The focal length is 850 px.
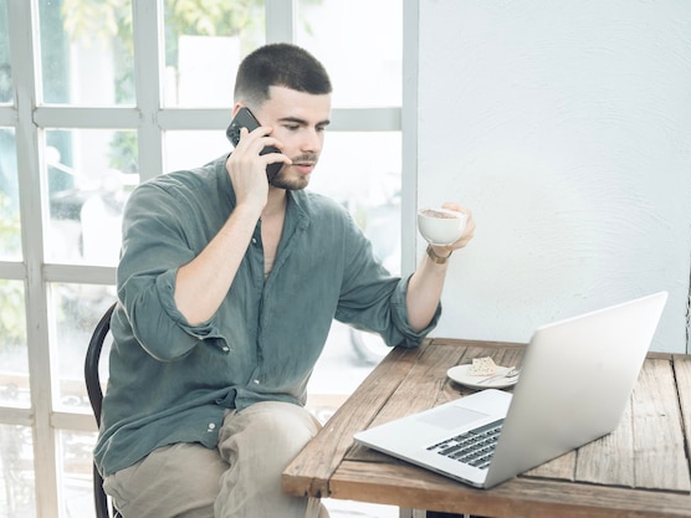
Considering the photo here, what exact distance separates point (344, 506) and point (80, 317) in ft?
2.90

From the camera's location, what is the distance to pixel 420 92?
75.6 inches

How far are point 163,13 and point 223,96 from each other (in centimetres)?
25

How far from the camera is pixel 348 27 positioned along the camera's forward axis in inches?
80.1

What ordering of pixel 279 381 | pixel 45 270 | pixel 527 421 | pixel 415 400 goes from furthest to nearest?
pixel 45 270, pixel 279 381, pixel 415 400, pixel 527 421

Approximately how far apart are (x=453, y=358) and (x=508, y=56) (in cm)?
67

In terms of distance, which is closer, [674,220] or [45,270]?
[674,220]

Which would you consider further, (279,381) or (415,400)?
(279,381)

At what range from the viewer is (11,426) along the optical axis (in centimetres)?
246

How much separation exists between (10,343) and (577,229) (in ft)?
5.19

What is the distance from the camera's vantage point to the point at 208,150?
7.09 feet

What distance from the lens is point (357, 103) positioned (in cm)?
206

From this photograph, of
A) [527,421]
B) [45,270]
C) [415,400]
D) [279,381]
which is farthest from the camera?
[45,270]

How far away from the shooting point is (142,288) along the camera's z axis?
141cm

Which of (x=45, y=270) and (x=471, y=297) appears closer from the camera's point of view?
(x=471, y=297)

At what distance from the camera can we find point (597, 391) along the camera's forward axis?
3.90ft

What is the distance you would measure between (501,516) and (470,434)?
8.2 inches

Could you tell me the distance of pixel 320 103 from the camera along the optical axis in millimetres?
1713

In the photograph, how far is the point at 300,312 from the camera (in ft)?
5.77

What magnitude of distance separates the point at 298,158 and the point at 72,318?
979 mm

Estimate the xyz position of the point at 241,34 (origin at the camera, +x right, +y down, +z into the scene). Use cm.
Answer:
(-26, -56, 210)

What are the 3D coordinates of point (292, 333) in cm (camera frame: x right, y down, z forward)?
(-11, 15, 175)

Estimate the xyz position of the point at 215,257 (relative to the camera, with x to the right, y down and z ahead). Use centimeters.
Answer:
(-22, 0, 147)
